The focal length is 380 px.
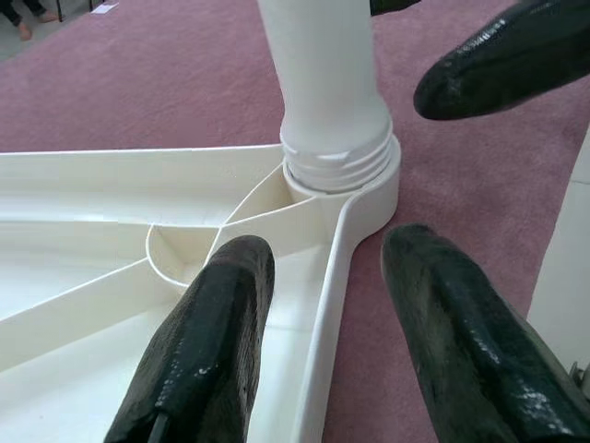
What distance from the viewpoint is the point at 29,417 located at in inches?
6.65

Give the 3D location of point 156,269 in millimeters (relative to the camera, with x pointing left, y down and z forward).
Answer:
(66, 23, 173)

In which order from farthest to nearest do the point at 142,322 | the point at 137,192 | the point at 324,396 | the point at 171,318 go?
the point at 137,192
the point at 142,322
the point at 324,396
the point at 171,318

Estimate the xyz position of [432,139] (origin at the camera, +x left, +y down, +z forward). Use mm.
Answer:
(-80, -48, 223)

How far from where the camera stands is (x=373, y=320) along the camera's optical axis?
160mm

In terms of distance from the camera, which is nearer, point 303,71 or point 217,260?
point 217,260

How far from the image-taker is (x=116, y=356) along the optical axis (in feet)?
0.58

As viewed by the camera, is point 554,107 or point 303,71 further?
point 554,107

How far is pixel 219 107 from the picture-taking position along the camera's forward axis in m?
0.31

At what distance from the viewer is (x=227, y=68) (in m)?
0.36

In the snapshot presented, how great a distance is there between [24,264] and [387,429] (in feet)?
0.77

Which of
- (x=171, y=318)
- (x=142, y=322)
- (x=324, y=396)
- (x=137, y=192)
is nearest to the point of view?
(x=171, y=318)

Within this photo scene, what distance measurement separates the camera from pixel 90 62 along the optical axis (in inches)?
18.39

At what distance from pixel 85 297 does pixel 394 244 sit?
151 mm

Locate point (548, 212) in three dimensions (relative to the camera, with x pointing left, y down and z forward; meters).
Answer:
(-0.118, -0.004, 0.176)

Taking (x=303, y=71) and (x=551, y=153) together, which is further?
(x=551, y=153)

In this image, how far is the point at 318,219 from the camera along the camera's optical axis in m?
0.18

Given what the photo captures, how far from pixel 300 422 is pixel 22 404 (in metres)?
0.14

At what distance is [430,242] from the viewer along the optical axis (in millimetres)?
84

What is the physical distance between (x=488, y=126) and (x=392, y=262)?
6.55 inches

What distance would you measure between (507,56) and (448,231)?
0.09 m

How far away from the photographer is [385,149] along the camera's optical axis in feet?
0.57

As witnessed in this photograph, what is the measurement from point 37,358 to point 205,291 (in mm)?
177
